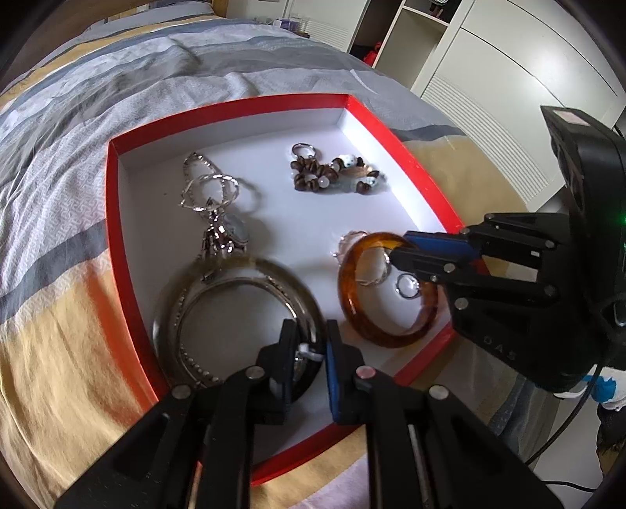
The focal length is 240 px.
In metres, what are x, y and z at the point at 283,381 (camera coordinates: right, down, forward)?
(-0.009, 0.040, 0.074)

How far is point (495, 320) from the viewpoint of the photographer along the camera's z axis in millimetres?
84

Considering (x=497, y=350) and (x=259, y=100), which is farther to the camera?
(x=259, y=100)

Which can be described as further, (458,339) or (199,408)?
(458,339)

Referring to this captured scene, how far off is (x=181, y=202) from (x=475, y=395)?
0.24 metres

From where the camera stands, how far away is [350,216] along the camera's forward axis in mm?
167

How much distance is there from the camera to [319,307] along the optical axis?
12.4cm

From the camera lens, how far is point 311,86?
0.24 m

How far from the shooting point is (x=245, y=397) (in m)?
0.06

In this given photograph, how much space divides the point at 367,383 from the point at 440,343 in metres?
0.06

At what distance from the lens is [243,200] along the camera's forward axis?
5.86 inches

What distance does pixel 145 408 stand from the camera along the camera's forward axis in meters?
0.08

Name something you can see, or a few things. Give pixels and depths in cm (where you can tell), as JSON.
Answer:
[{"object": "red box", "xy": [117, 250], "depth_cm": 8.5}, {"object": "amber bangle", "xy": [352, 309]}, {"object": "dark olive bangle", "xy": [234, 269]}]

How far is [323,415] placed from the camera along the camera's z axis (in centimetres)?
10.6

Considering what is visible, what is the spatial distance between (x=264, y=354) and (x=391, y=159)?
17.6cm

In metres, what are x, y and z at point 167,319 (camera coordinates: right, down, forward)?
(-0.071, 0.028, 0.102)

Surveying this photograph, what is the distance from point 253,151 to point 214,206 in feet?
0.20

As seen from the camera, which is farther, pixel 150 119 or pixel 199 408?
pixel 150 119
